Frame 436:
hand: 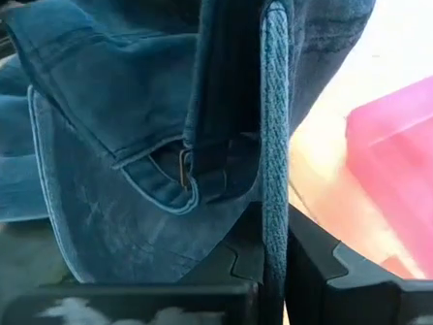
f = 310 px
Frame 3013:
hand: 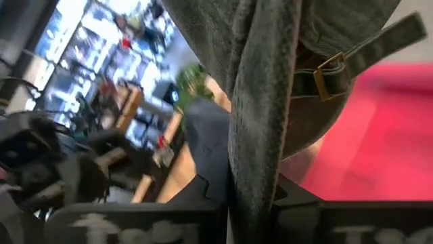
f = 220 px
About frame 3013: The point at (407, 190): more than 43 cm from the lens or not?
no
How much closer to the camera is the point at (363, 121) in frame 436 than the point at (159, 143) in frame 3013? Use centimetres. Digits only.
45.4
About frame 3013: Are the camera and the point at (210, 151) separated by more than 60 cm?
no
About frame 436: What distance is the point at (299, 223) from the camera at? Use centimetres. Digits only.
8.4
